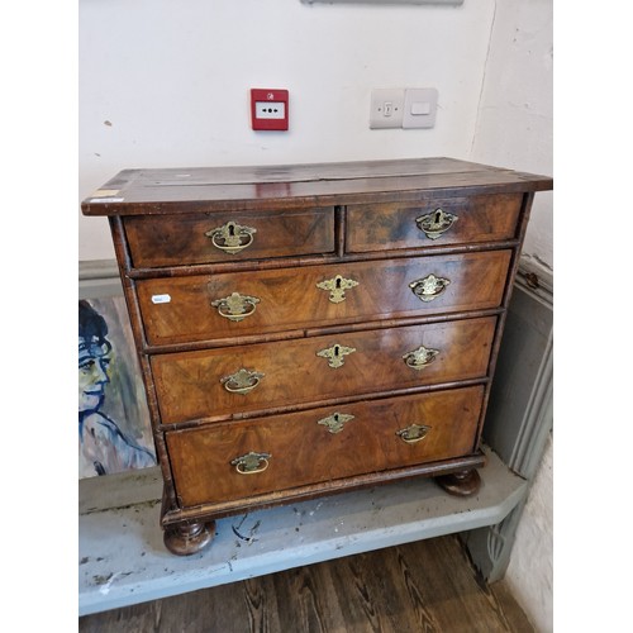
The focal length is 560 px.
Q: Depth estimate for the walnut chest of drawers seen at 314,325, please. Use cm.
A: 107.0
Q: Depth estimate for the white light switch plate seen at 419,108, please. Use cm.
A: 138.7
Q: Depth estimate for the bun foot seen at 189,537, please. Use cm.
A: 119.4
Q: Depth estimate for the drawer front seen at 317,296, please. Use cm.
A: 104.7
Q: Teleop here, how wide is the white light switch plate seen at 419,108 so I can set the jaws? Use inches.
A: 3.1
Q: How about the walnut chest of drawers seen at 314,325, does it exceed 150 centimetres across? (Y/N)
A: N
